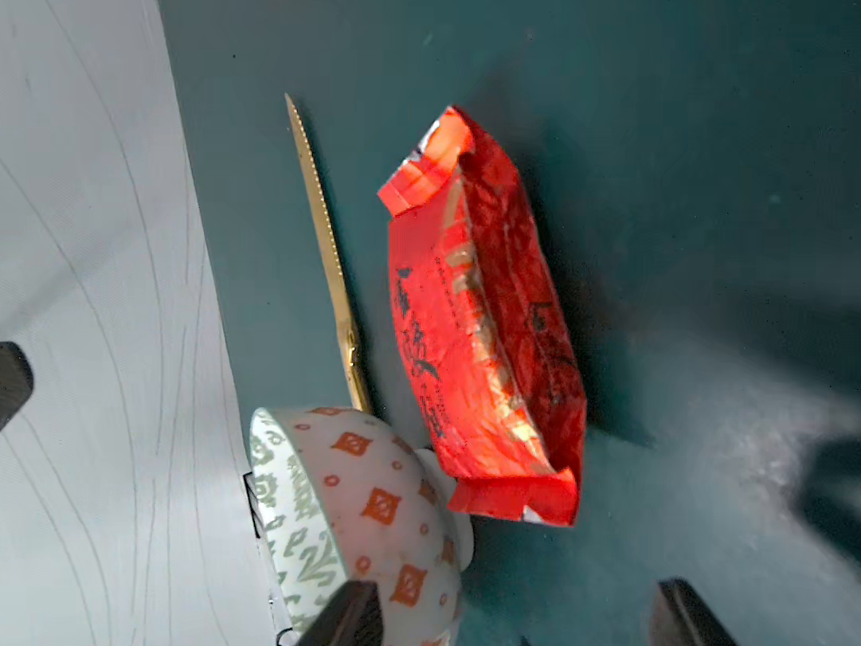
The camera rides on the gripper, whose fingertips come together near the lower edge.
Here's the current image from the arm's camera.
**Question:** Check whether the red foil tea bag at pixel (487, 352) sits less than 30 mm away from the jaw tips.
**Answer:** No

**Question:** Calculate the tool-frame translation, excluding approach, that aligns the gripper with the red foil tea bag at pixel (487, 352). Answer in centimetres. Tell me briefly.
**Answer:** Shift 0.4 cm left and 2.5 cm up.

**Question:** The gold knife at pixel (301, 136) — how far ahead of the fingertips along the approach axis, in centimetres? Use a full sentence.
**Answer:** Measured along the approach axis, the fingertips are short of the gold knife at pixel (301, 136) by 19.9 cm.

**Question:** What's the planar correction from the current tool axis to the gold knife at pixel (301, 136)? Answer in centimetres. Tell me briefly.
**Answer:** Move 9.7 cm left and 4.4 cm up.

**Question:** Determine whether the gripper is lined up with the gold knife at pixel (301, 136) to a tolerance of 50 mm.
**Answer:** No

